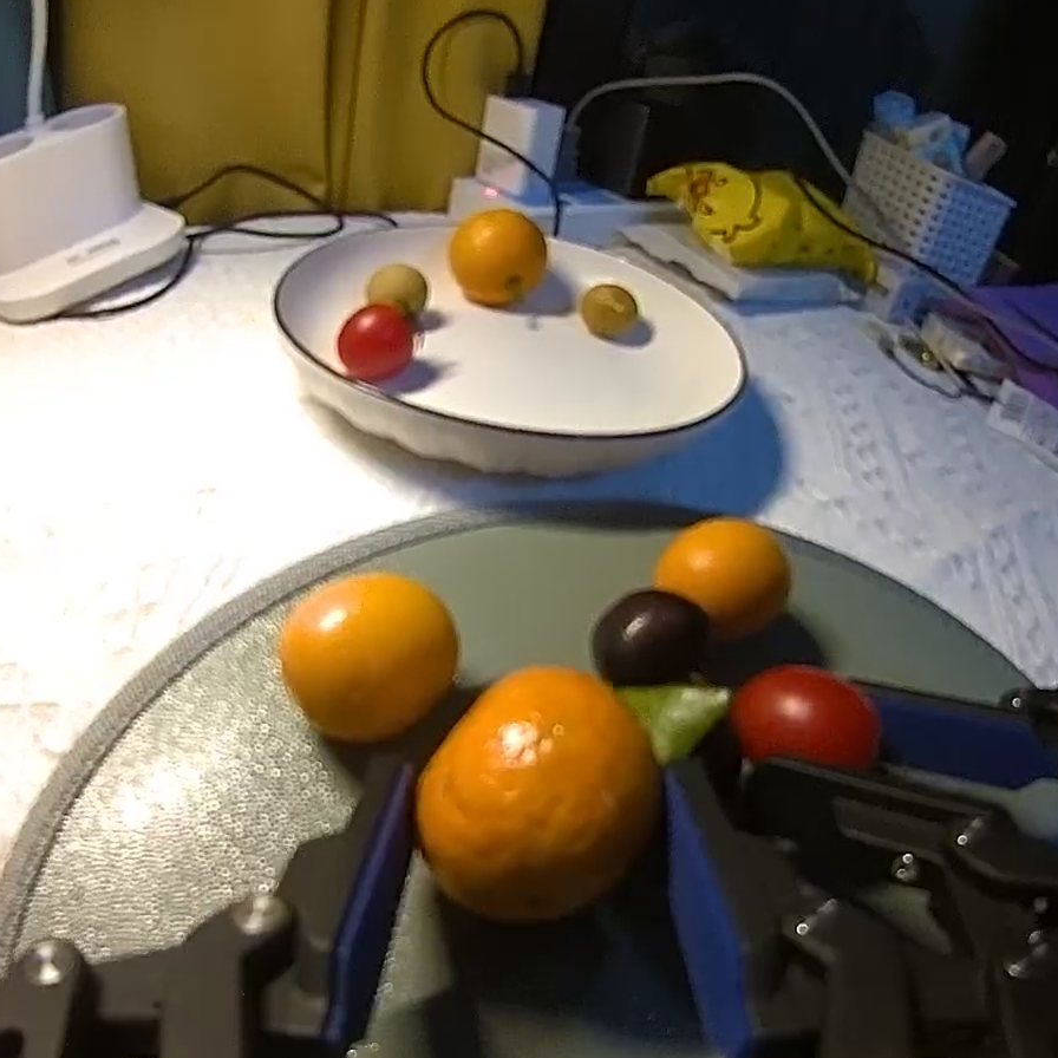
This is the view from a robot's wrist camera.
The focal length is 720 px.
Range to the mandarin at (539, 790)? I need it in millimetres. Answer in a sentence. The z-distance from the camera to the mandarin at (539, 790) is 104 millimetres.
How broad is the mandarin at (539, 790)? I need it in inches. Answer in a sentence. A grasp on the mandarin at (539, 790) requires a jaw opening of about 1.4 inches.
